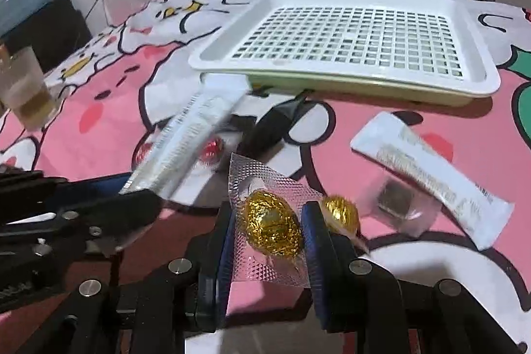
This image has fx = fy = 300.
How wide is the gold candy located at (272, 228), for grasping purposes?
=> 0.021 metres
Find the distance between the gold candy located at (272, 228) and the camera.
a. 0.221 metres b. 0.110 metres
=> b
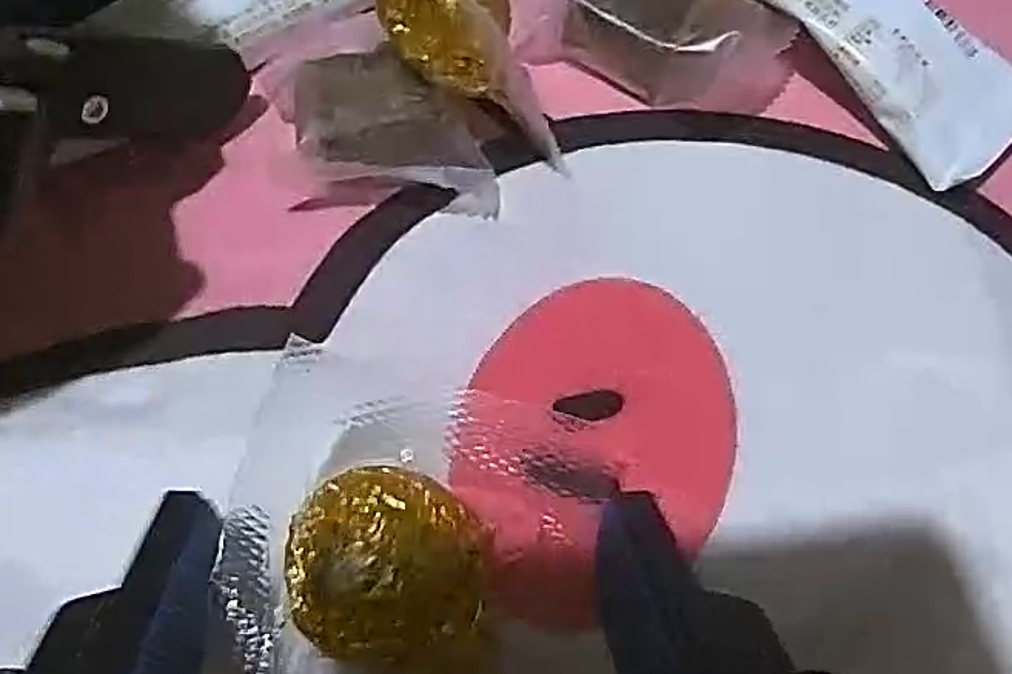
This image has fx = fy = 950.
Find the distance between the gold candy located at (384, 551) and the camera.
a. 0.107 metres b. 0.199 metres
=> a
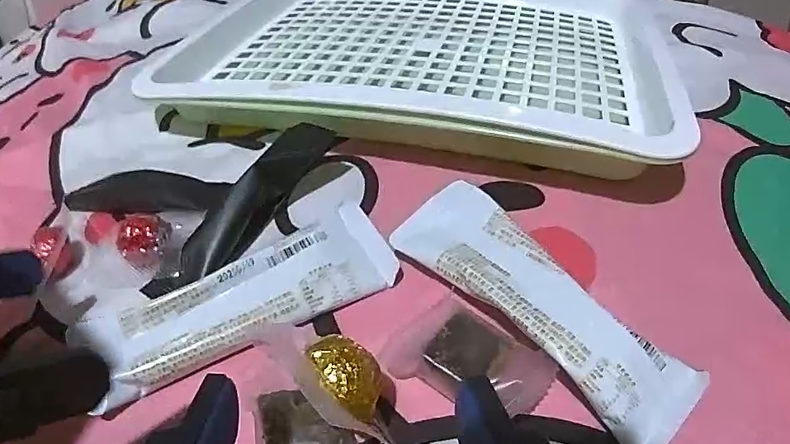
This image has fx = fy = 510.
Find the distance between the gold foil candy located at (347, 368) and the camera.
a. 0.614 metres b. 0.064 metres c. 0.136 metres d. 0.289 metres
=> c
